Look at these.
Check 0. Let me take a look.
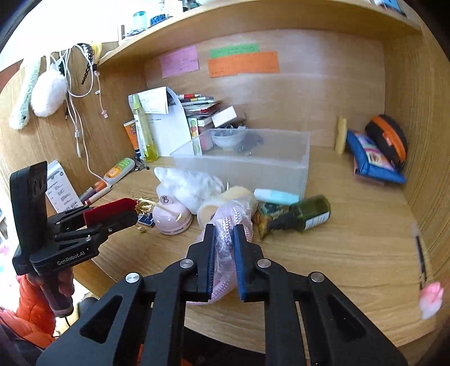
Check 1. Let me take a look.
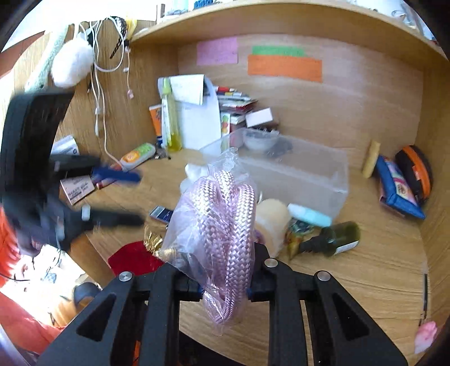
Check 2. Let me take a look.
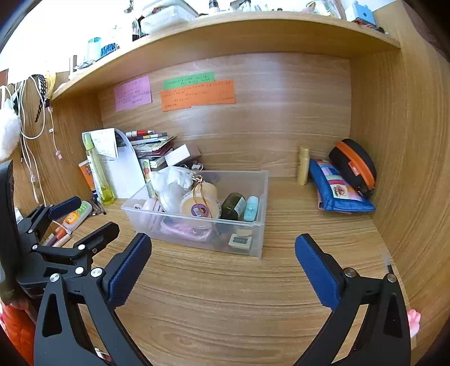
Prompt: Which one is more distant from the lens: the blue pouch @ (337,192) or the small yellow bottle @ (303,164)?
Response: the small yellow bottle

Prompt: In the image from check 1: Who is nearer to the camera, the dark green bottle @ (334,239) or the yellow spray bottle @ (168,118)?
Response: the dark green bottle

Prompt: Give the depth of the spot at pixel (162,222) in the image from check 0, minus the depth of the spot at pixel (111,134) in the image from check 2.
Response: -6.9 centimeters

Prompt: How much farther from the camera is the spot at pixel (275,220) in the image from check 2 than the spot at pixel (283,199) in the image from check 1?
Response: 6.4 centimeters

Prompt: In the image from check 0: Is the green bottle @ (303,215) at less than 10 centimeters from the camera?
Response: no

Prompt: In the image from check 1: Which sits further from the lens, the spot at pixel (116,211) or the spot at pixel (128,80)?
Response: the spot at pixel (128,80)

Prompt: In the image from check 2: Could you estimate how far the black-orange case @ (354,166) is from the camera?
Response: 27.2 centimeters

